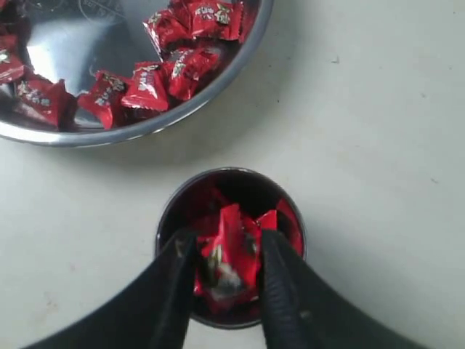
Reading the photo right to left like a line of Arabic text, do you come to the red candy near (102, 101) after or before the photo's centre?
After

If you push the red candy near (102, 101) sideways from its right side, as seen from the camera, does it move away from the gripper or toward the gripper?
Away from the gripper

